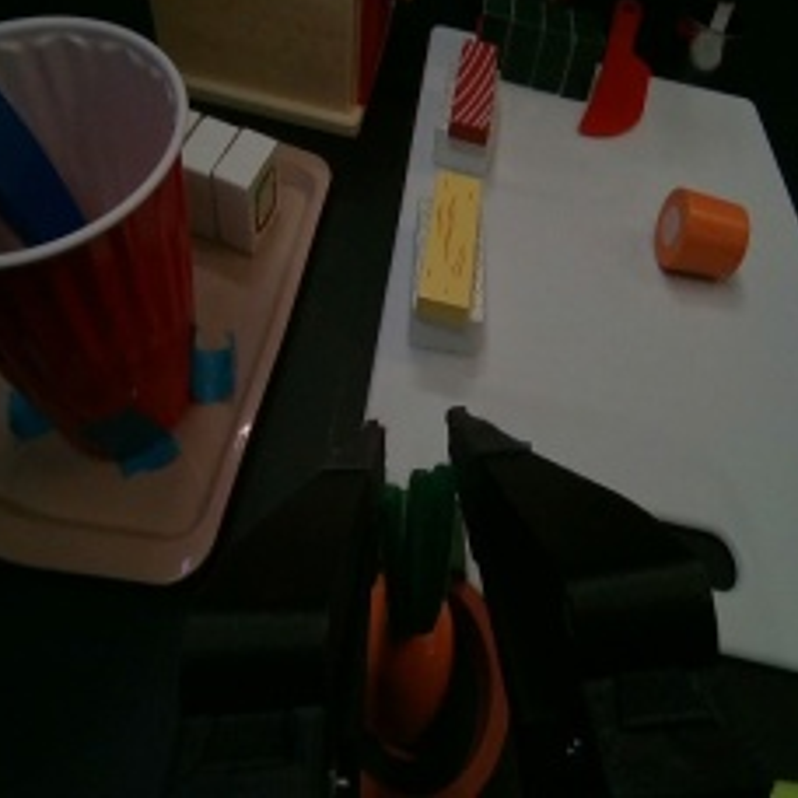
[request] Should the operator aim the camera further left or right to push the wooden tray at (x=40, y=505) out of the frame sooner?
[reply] right
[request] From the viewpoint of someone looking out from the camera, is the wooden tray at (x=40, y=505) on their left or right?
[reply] left
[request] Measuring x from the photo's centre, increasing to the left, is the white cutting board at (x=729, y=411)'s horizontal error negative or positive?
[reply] negative
